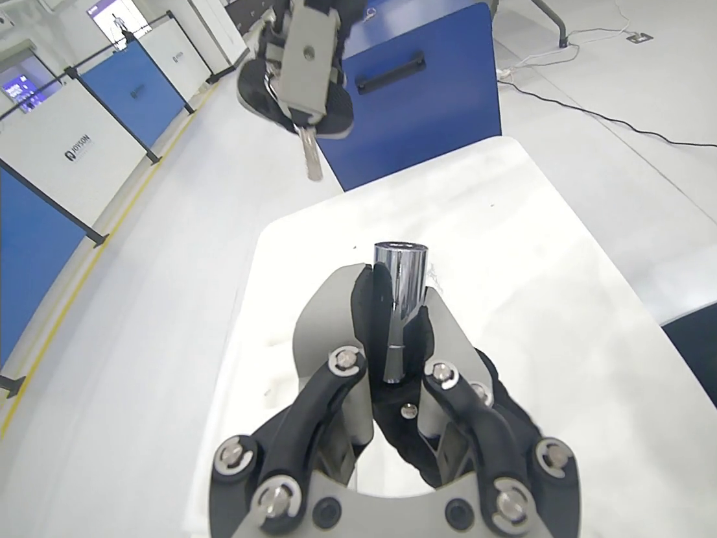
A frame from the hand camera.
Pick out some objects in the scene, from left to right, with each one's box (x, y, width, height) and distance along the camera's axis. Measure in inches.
- blue partition panel: [82, 42, 101, 105]; 132.4 in
- white partition panel: [140, 19, 71, 82]; 162.3 in

